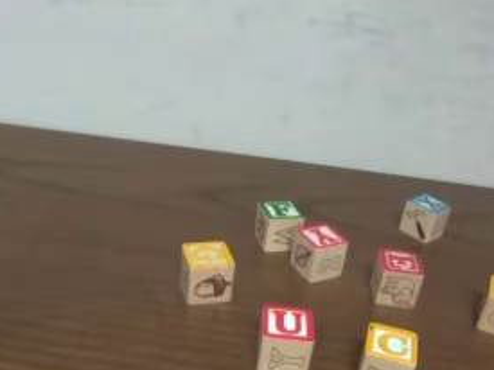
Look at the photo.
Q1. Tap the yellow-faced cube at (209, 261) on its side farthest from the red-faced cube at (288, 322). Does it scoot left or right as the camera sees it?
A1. Right

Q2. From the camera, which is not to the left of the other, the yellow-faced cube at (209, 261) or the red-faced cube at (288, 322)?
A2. The red-faced cube

